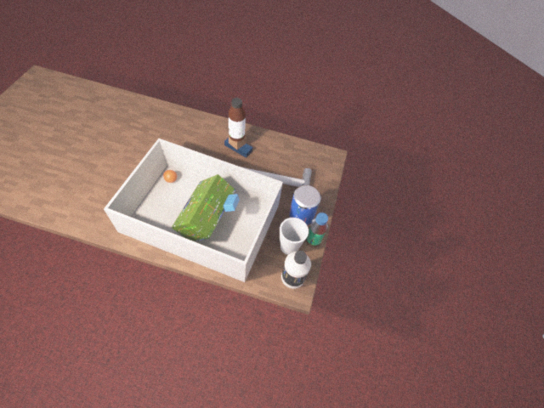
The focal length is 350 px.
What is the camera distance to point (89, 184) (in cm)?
103.8

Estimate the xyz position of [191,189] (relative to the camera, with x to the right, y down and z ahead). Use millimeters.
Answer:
(-243, -42, 1054)

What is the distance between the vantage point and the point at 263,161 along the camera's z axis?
1140 millimetres

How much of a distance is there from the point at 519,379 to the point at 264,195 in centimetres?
141.5

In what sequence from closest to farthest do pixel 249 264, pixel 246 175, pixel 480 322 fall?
pixel 249 264 < pixel 246 175 < pixel 480 322

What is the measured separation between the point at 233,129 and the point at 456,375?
1.380 m

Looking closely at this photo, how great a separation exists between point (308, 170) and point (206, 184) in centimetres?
33.0

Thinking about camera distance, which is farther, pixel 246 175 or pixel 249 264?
pixel 246 175

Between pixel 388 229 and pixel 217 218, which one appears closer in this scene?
pixel 217 218

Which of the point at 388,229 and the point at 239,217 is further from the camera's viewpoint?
the point at 388,229

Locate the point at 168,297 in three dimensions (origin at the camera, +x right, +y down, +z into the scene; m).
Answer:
(-0.462, 0.420, 1.559)

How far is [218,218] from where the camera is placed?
3.036 ft

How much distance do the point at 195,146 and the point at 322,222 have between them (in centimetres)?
52.1

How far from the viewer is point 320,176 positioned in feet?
3.697

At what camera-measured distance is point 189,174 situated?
1084 mm

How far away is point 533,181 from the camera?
6.939 feet

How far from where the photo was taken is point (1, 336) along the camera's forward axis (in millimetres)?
1420

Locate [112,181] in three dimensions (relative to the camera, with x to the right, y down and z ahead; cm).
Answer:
(-48.1, -6.8, 105.1)

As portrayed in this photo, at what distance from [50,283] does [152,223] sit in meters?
0.912

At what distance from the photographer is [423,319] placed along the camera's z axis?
1.602 m

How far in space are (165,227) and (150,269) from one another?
2.413 ft

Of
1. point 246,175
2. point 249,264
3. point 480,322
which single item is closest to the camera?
point 249,264

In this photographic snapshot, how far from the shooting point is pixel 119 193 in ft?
2.935
